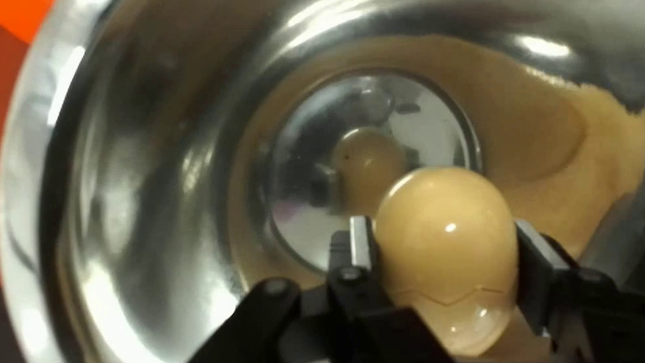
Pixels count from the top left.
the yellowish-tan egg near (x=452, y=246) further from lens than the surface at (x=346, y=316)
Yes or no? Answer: yes
